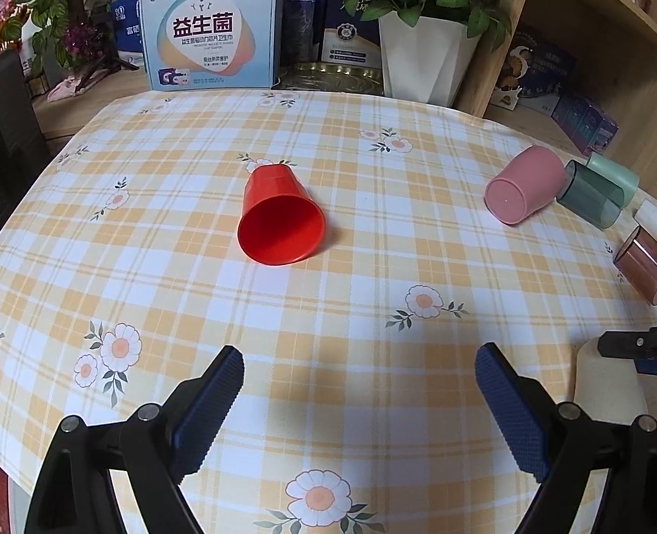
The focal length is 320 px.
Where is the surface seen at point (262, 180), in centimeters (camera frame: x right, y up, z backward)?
(-5.2, 6.7, -23.5)

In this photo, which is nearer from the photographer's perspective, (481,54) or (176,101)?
(481,54)

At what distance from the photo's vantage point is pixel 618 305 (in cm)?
25.3

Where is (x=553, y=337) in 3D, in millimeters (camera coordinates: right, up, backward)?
(201, -66, -228)

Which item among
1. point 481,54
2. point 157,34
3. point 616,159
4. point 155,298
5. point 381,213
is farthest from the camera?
point 616,159

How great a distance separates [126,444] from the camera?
5.7 cm

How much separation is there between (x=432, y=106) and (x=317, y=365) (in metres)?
0.441

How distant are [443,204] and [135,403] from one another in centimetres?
33.5

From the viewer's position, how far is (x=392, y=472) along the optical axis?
16.7 cm

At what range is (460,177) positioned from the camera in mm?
351

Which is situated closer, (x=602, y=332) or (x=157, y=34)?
(x=602, y=332)

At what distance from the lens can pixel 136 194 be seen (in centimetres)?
29.4

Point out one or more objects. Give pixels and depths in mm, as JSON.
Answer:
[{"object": "red cup", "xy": [280, 216], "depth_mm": 269}, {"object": "flower pot", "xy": [423, 56], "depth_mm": 379}]

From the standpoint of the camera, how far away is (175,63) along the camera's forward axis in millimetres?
469

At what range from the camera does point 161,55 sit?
45.1cm

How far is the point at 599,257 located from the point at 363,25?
639 mm

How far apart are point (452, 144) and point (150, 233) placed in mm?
395

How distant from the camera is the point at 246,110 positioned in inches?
16.05
